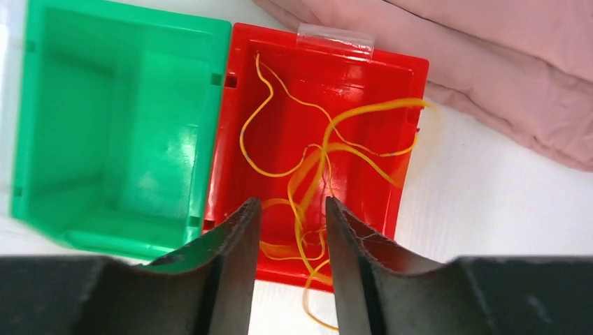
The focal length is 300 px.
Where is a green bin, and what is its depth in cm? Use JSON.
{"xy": [124, 65], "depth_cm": 25.0}
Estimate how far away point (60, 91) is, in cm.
19.6
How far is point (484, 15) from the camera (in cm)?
23.1
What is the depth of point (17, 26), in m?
0.249
